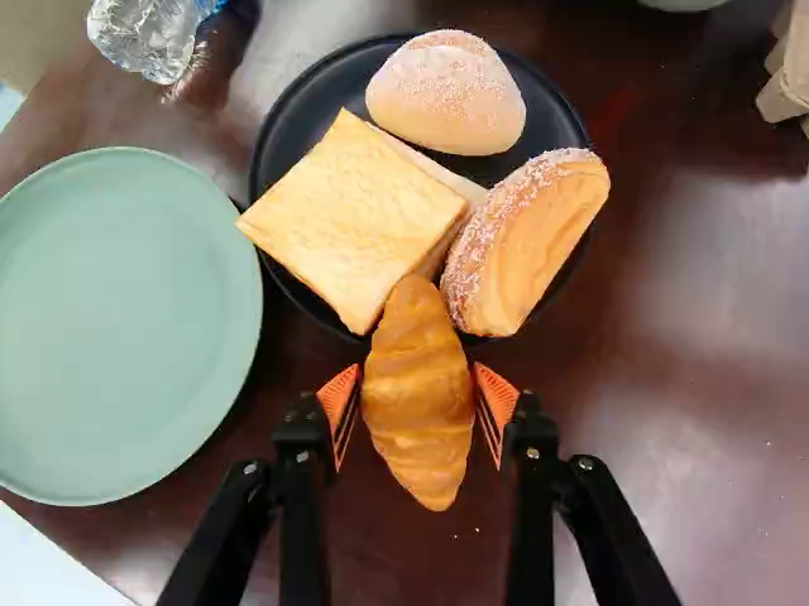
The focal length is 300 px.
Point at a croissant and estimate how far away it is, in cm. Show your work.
Pixel: (419, 417)
Opposite edges: (360, 391), (473, 391)
Apparent size = 473 − 360 = 113 px
True size ≈ 6.1 cm
Distance from the camera = focal length × true size / apparent size = 300 × 6.1 / 113 = 16.2 cm
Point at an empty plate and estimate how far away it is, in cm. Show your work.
Pixel: (119, 328)
Opposite edges: (131, 148), (131, 495)
Apparent size = 495 − 148 = 347 px
True size ≈ 25.3 cm
Distance from the camera = focal length × true size / apparent size = 300 × 25.3 / 347 = 21.9 cm
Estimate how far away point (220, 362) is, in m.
0.212
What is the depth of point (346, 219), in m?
0.195
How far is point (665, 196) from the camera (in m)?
0.236
